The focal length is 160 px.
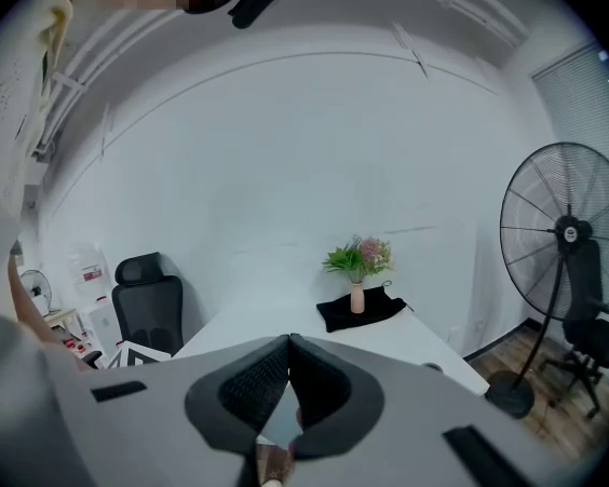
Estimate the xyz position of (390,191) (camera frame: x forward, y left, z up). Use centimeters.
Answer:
(70.6, -39.8, 24.2)

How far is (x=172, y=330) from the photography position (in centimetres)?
63.6

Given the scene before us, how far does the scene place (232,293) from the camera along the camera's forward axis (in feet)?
2.47

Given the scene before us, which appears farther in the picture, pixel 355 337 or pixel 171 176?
pixel 171 176

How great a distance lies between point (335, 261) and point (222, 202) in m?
0.58

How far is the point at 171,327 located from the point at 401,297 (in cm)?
121.9

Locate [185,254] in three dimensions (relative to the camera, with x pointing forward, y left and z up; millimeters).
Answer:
(739, 633, -50)

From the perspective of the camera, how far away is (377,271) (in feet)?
1.98

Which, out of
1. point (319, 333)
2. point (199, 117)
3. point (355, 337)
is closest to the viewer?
point (355, 337)

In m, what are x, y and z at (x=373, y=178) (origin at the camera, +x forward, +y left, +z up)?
(0.702, -0.314, 0.297)

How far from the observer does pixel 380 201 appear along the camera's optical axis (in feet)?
2.33

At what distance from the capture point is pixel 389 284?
74.2 centimetres

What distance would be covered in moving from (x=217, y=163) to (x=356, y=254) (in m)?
0.76

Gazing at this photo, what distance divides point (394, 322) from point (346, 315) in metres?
0.18

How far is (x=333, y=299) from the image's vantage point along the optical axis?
0.75 meters

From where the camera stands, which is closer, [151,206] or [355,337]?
[355,337]

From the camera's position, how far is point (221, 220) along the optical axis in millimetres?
723

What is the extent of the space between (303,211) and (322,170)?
0.667 ft

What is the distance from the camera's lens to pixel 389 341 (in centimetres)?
42.5

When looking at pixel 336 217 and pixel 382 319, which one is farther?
pixel 336 217

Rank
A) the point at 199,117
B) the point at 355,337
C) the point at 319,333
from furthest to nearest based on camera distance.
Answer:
the point at 199,117, the point at 319,333, the point at 355,337

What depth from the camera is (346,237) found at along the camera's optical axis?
0.72 meters

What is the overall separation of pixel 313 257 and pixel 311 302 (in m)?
0.22
